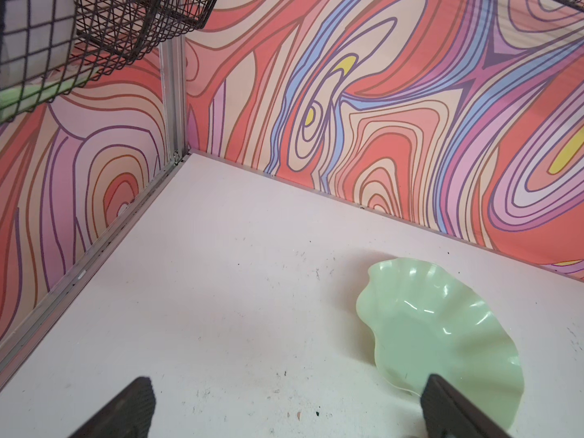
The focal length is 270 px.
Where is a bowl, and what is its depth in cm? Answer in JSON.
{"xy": [439, 331], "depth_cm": 43.7}
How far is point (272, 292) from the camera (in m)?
0.416
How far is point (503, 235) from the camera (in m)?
0.631
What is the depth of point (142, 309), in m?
0.356
